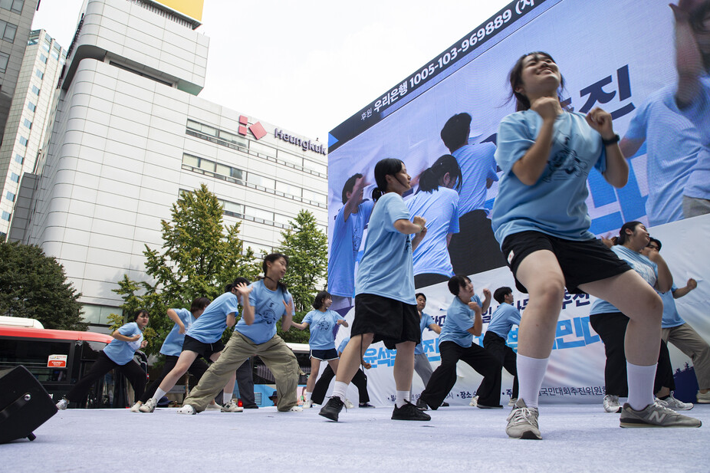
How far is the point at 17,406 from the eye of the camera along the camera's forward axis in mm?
1574

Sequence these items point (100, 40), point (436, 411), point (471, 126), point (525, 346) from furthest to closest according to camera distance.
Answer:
1. point (100, 40)
2. point (471, 126)
3. point (436, 411)
4. point (525, 346)

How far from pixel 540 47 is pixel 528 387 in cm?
708

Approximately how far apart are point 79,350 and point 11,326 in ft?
5.65

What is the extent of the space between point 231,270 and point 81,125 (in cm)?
1410

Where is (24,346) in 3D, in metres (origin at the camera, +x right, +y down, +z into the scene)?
(-8.32, 2.79, 11.39)

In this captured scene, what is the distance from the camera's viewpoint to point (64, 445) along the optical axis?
1.59 m

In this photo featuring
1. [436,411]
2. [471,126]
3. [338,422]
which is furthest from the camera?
[471,126]

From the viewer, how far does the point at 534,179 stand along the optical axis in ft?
6.66

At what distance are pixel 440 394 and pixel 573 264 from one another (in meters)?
3.41

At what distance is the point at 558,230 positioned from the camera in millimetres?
2083

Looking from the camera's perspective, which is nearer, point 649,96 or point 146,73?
point 649,96

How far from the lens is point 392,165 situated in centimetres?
344

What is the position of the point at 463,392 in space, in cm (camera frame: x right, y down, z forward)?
(188, 271, 790)

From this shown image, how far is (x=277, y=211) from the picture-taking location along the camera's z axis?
32818mm

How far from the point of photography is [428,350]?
8731 millimetres

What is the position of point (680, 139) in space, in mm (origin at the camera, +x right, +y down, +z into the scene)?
(4014, -1191, 5640)

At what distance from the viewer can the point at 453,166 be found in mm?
8536

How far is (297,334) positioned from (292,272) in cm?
322

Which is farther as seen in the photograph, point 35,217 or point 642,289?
point 35,217

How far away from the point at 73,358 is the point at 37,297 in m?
9.96

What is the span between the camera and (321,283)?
88.4ft
